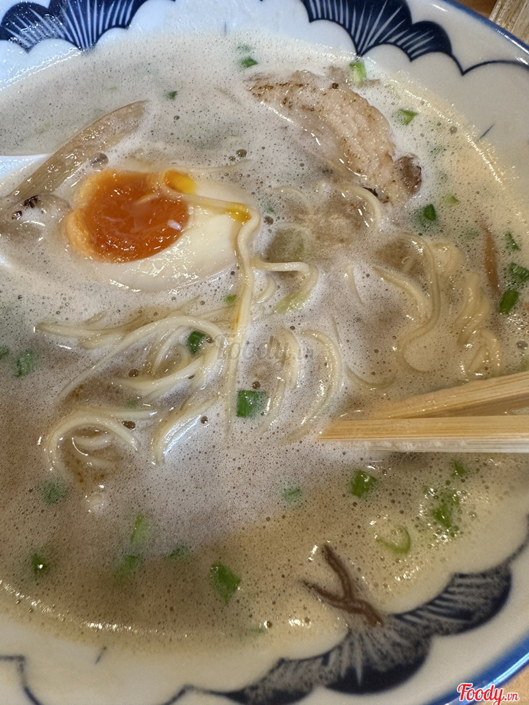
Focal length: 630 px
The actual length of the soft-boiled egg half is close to 5 cm.
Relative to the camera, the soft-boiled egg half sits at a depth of 18 cm.
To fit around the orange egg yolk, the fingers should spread 4 cm.
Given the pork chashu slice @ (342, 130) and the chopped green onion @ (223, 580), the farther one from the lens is the pork chashu slice.
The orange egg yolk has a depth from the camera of 18 cm.
